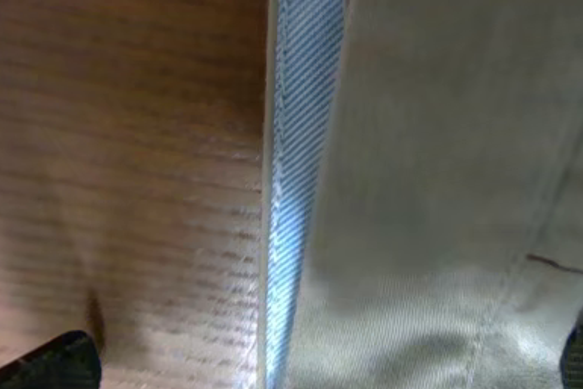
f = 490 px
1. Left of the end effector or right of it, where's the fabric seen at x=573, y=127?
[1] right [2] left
1
